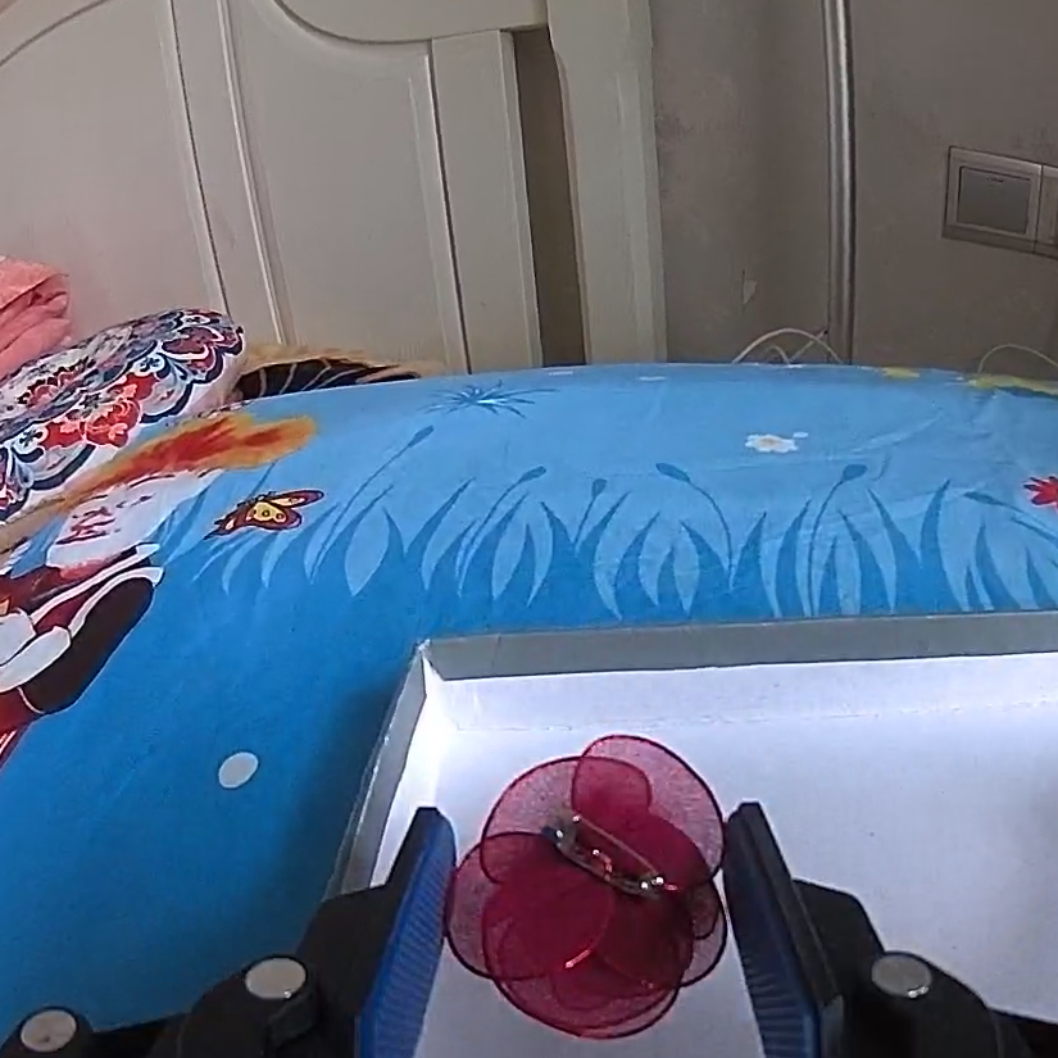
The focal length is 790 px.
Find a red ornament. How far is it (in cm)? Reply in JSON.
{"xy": [589, 904], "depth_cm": 10.5}
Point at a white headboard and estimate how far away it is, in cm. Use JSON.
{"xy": [182, 107], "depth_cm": 66.8}
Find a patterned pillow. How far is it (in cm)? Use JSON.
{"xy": [48, 425], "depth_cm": 50.0}
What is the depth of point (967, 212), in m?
0.582
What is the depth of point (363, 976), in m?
0.075
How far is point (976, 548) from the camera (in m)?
0.260
